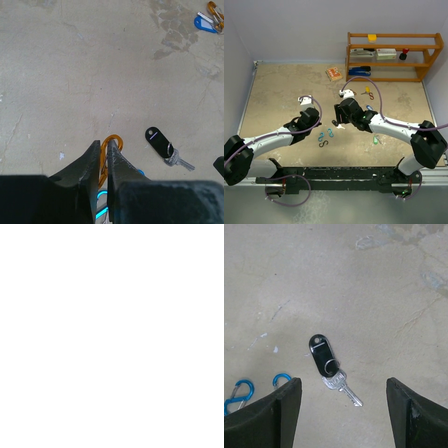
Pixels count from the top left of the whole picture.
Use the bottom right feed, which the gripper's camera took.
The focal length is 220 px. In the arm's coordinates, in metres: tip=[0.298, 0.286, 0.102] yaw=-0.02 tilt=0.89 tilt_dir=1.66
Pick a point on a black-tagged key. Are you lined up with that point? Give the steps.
Black-tagged key: pixel (321, 350)
Going straight down, the gripper lands at: (355, 373)
Gap right in the image ≈ -0.037 m
Gap up in the image ≈ 0.025 m
Image right, in the arm's axes = (cos(yaw), sin(yaw)) = (cos(-0.02), sin(-0.02)) = (1.000, -0.020)
Image up, in the arm's axes = (-sin(yaw), cos(yaw)) = (0.020, 1.000)
Move = gap right · image right + gap up · image up = -0.037 · (1.000, -0.020) + 0.025 · (0.020, 1.000) = (-0.036, 0.026) m
Target = tip + move = (0.298, 0.286) + (-0.036, 0.026) = (0.262, 0.312) m
Distance to move = √((-0.036)² + 0.026²) = 0.044 m
Lined up (within 0.02 m)? 0.044 ≥ 0.02, so no
